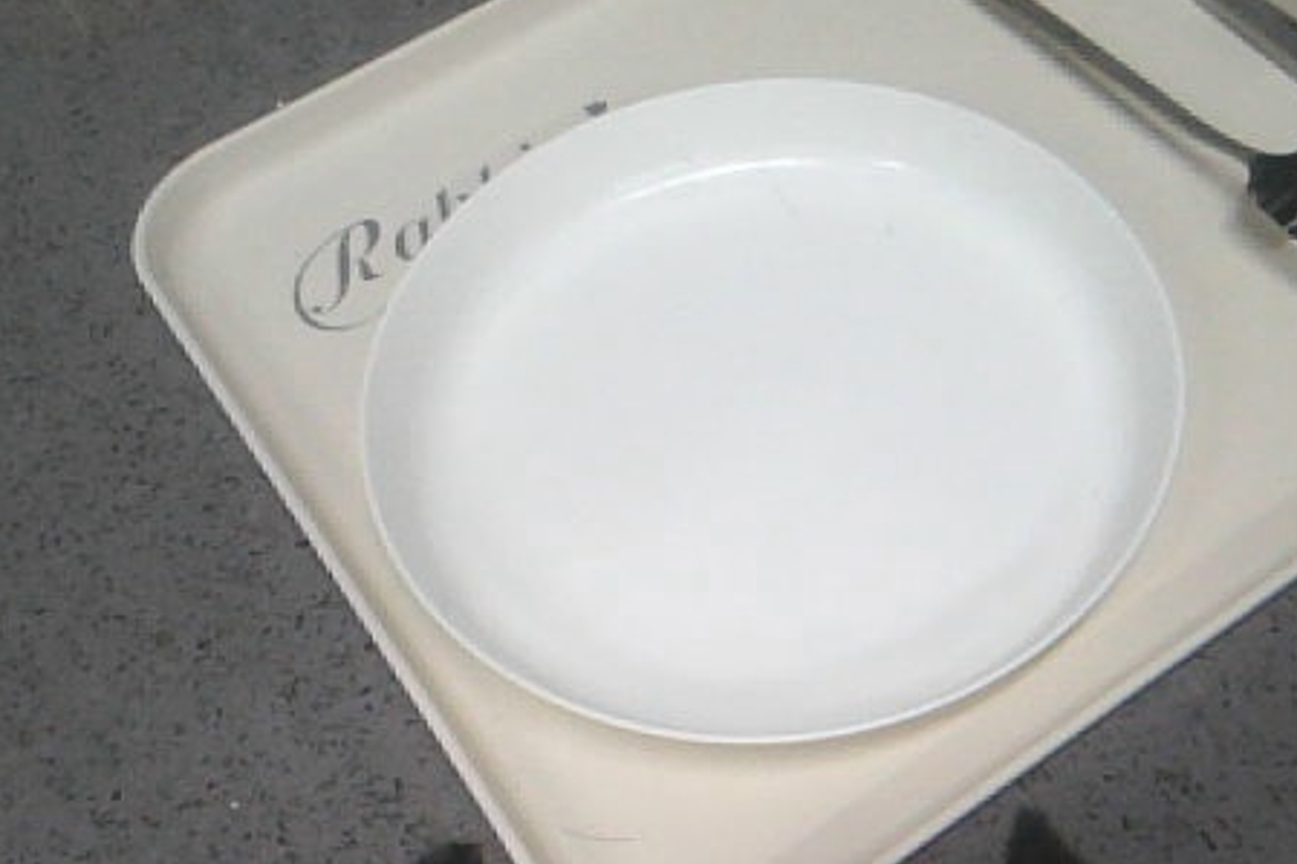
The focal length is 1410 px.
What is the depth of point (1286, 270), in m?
0.347
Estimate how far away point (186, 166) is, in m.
0.381
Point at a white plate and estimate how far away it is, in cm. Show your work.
Location: (772, 397)
Opposite edges: (365, 411), (1180, 411)
Size in the image = 1180 - 365 = 815 px
Real size ~ 18.4 cm
Depth = focal length * real size / size in the image = 1410 * 18.4 / 815 = 31.8 cm
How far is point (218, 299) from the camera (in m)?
0.371
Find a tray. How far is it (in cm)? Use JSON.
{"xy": [683, 859], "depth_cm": 28.7}
